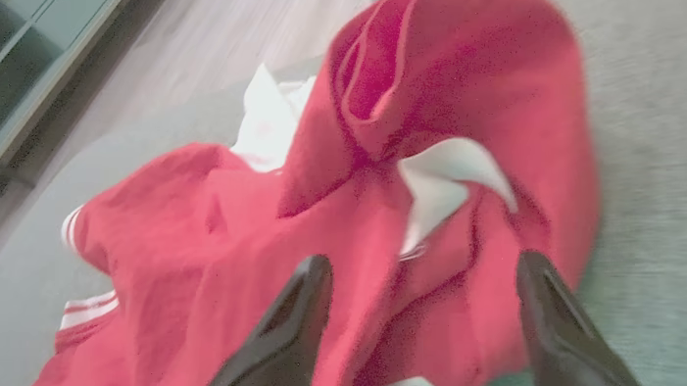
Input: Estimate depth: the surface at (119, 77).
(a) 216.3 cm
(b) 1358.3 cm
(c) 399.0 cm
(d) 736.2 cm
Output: (a) 216.3 cm
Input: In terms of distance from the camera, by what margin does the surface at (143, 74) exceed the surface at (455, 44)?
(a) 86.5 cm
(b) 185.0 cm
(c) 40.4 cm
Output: (b) 185.0 cm
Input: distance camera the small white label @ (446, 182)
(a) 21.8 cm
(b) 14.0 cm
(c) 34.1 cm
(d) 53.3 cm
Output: (b) 14.0 cm
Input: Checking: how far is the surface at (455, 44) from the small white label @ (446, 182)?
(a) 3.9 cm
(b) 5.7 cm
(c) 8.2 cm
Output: (a) 3.9 cm
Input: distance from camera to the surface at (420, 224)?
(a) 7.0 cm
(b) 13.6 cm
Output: (b) 13.6 cm
